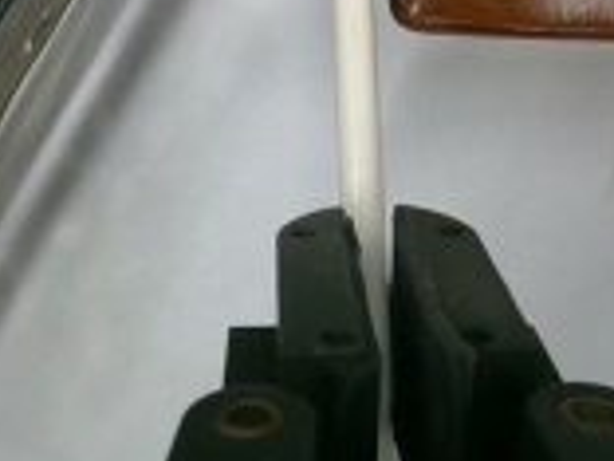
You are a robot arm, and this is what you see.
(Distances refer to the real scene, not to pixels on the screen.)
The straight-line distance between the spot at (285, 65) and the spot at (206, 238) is 4.3 cm.
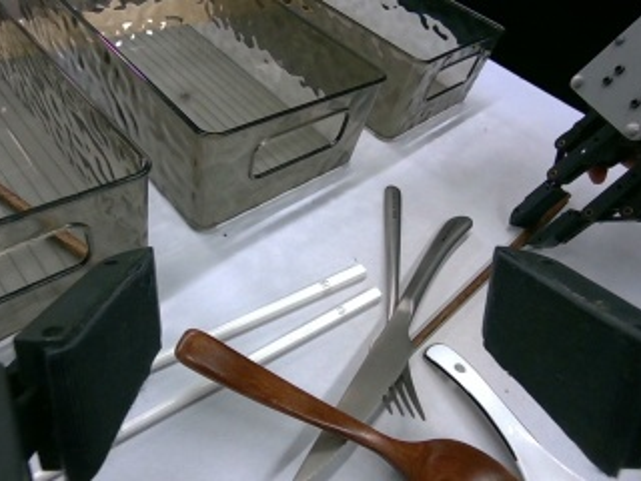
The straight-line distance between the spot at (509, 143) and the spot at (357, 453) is 34.8 cm.
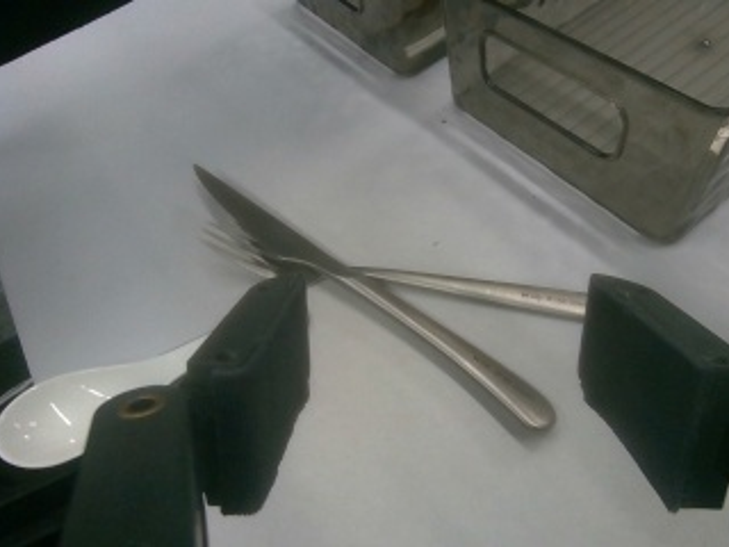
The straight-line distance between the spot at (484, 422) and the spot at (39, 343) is 22.8 cm.
